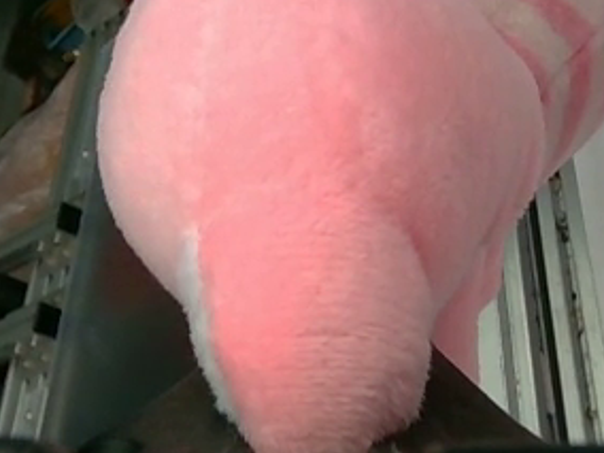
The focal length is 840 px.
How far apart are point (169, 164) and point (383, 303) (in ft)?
0.12

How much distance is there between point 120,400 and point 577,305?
44.0 cm

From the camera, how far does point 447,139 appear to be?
0.11 metres

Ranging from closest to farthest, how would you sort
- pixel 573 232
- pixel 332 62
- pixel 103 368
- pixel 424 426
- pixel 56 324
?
pixel 424 426, pixel 332 62, pixel 573 232, pixel 103 368, pixel 56 324

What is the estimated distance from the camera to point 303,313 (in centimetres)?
9.1

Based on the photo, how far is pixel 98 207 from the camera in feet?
3.00

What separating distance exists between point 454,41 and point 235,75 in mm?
32

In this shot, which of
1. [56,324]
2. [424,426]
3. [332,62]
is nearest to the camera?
[424,426]

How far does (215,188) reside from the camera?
0.11 metres

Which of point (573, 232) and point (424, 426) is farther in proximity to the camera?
point (573, 232)

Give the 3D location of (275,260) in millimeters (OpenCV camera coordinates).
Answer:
(-3, 4, 97)

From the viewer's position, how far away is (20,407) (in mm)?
844

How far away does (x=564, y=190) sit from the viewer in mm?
489

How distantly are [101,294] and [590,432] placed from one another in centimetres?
54.1

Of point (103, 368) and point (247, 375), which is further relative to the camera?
point (103, 368)

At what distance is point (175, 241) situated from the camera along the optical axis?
4.27 inches

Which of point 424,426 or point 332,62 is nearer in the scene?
point 424,426

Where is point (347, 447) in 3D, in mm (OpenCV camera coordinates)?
(4, 19, 74)

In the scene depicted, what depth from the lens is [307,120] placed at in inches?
4.17

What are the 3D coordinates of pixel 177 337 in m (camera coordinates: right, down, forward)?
(-0.103, 0.092, 0.724)

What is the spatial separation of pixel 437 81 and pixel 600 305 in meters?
0.37

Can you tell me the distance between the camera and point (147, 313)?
30.40 inches
